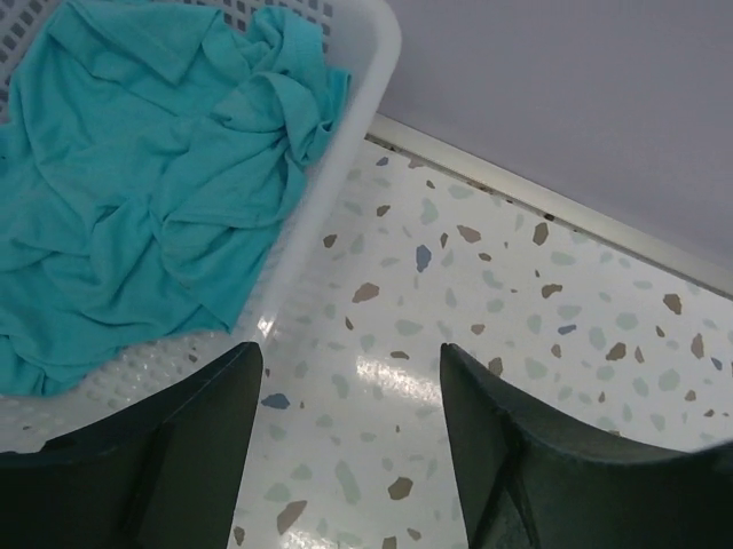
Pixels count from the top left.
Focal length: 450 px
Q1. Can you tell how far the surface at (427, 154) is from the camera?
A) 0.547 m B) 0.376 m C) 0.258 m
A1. B

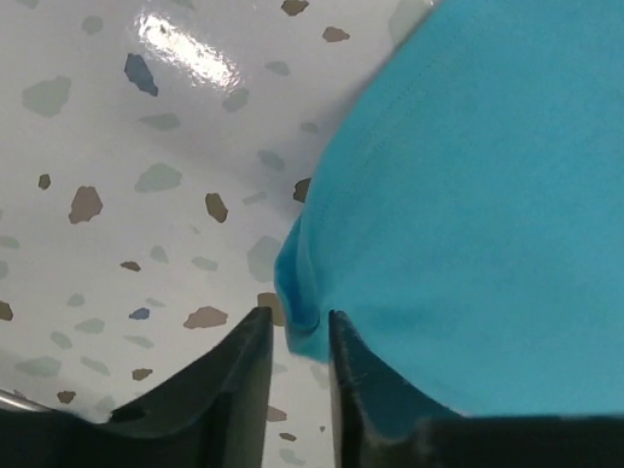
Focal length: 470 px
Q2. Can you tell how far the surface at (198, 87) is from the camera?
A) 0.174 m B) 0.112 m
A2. A

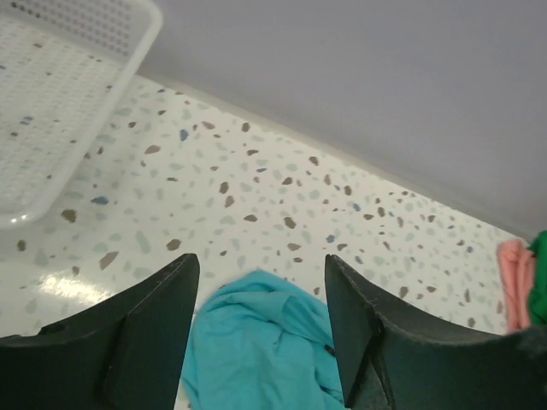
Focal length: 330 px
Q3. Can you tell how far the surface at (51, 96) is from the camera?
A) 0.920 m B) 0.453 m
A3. B

